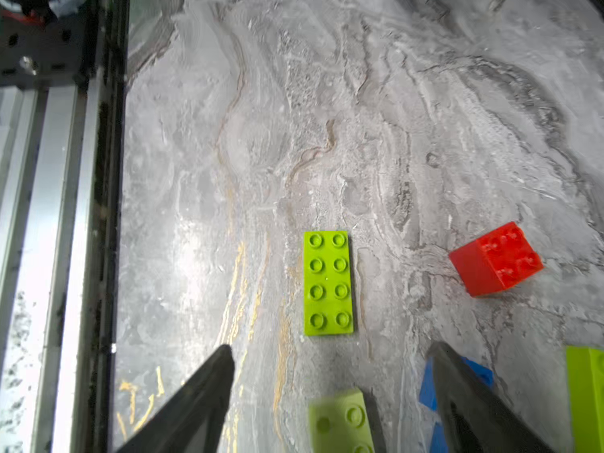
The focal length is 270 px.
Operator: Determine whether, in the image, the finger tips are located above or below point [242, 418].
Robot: Above
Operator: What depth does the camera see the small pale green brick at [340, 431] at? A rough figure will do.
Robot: 15cm
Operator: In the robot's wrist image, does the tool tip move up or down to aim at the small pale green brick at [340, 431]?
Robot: Down
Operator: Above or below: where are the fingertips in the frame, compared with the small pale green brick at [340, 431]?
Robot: Above
